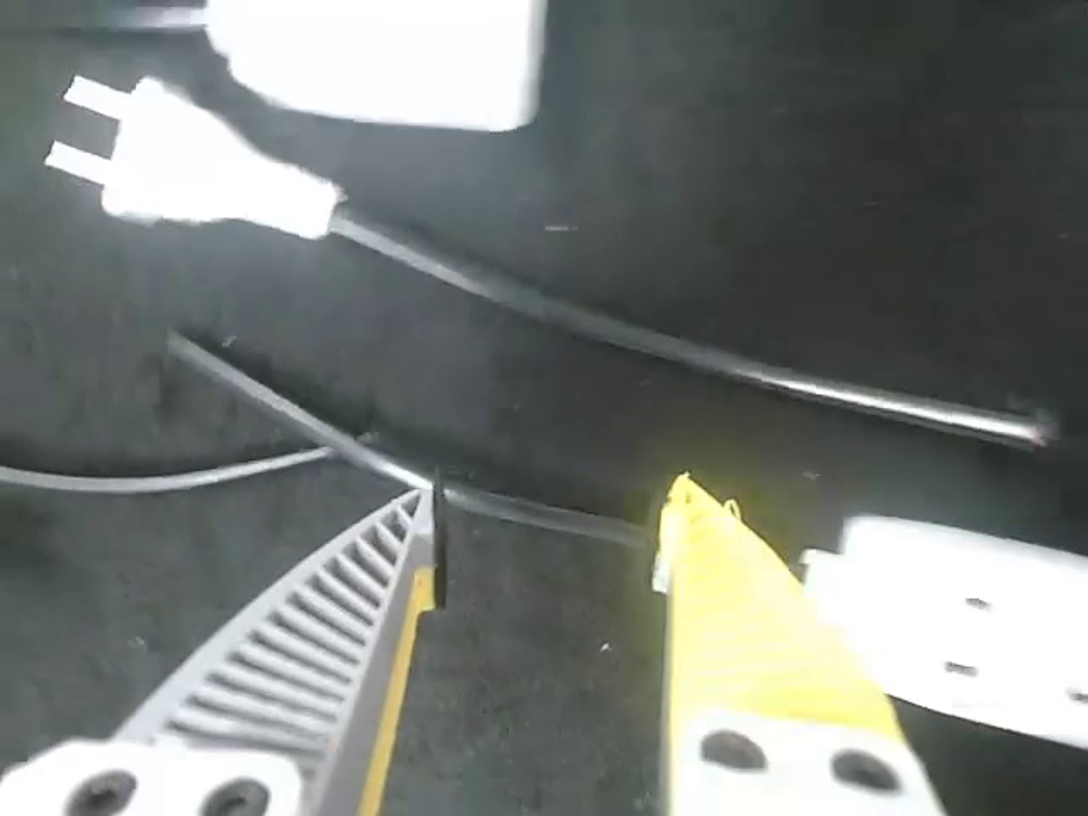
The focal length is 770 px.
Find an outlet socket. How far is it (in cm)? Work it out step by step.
Position in the image: (951, 621)
Edges: (931, 708), (972, 533)
Span in the image = √((972 - 931)² + (708 - 533)²) = 180 px
Physical span ≈ 3.1 cm
Depth = focal length · physical span / span in the image = 770 · 3.1 / 180 = 13.3 cm
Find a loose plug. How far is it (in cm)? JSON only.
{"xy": [187, 162], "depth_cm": 13.9}
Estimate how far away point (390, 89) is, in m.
0.132
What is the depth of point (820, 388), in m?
0.144
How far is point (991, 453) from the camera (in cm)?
14.5
